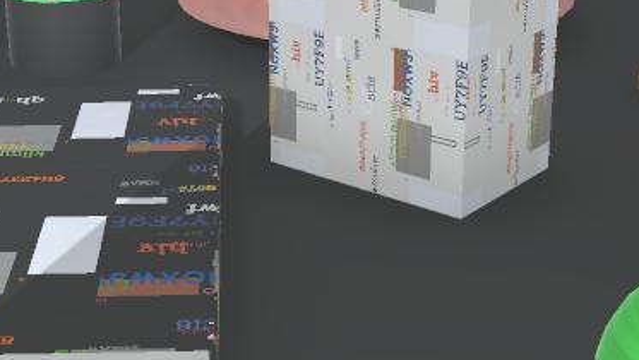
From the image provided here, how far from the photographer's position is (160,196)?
48.1 cm

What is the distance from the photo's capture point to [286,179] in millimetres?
538

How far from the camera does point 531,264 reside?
466 mm

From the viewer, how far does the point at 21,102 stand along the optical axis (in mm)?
579

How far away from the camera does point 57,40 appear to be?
65.5 centimetres
